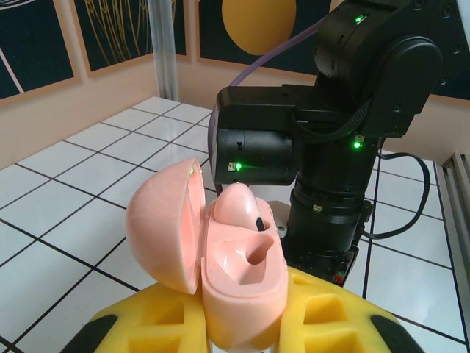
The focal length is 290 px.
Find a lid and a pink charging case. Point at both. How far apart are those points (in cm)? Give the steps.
Lid: pixel (167, 207), depth ≈ 6.4 cm
Pink charging case: pixel (178, 243), depth ≈ 5.9 cm
Difference across the image ≈ 0.8 cm
Depth difference = 6.4 − 5.9 = 0.5 cm
Total distance = √(difference across the image² + depth difference²) = √(0.8² + 0.5²) = 0.9 cm
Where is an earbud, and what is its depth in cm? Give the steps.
Pixel: (237, 209)
Edge pixels: (217, 200), (258, 209)
Apparent span = √((258 − 217)² + (209 − 200)²) = 42 px
Real span ≈ 1.2 cm
Depth = focal length × real span ÷ apparent span = 290 × 1.2 ÷ 42 = 8.3 cm
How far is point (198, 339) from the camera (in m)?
0.056
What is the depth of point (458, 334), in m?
0.298
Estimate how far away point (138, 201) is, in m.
0.069
